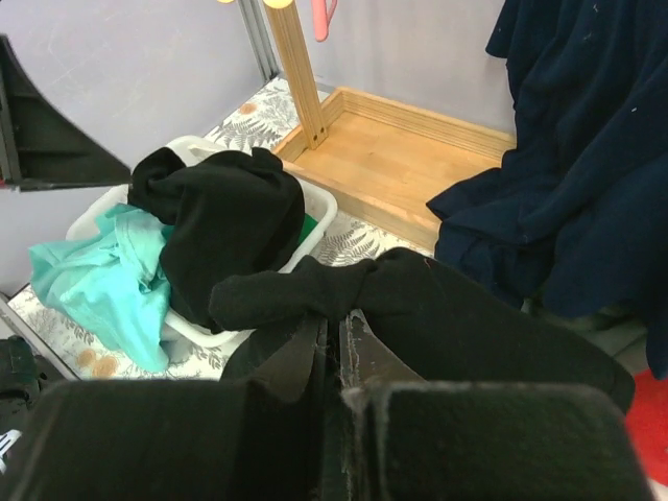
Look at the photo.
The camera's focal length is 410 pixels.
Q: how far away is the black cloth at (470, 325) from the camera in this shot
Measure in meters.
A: 0.157
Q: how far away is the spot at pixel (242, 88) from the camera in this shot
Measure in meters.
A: 0.966
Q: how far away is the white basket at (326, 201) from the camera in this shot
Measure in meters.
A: 0.577
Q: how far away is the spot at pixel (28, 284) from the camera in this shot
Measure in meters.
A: 0.748
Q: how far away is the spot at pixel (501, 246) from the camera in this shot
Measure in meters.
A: 0.506
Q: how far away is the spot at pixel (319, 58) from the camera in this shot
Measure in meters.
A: 0.881
